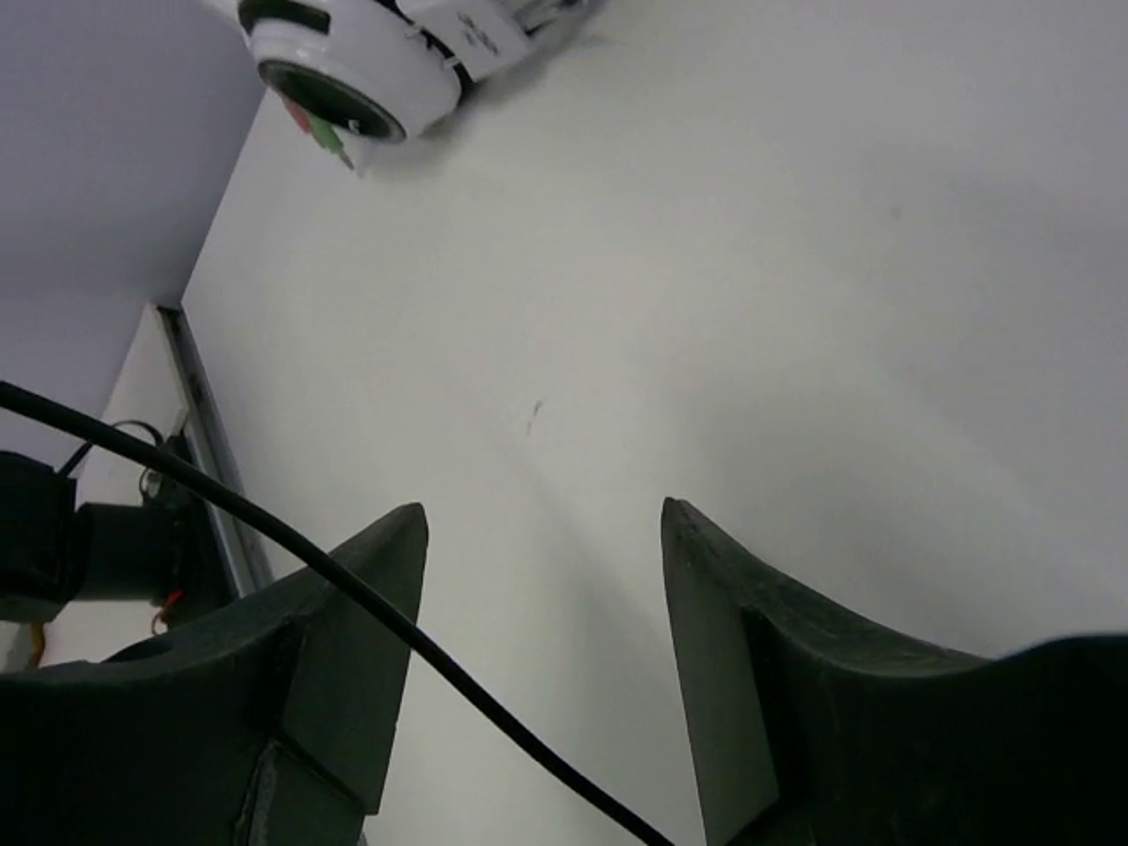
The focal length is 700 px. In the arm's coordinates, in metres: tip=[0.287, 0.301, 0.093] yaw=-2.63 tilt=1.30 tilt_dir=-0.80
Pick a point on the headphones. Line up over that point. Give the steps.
Headphones: pixel (381, 69)
Spot straight below the gripper: (712, 550)
Gap right in the image ≈ -0.096 m
Gap up in the image ≈ 0.195 m
Image right, in the arm's axes = (cos(yaw), sin(yaw)) = (cos(-2.63), sin(-2.63)) = (-0.872, -0.490)
Image up, in the arm's axes = (-sin(yaw), cos(yaw)) = (0.490, -0.872)
Move = gap right × image right + gap up × image up = -0.096 × (-0.872, -0.490) + 0.195 × (0.490, -0.872) = (0.179, -0.123) m
Goal = tip + move = (0.287, 0.301) + (0.179, -0.123) = (0.466, 0.178) m
Length of the move = √(0.179² + (-0.123)²) = 0.217 m
Lined up before the move (within 0.02 m)? 0.217 ≥ 0.02, so no
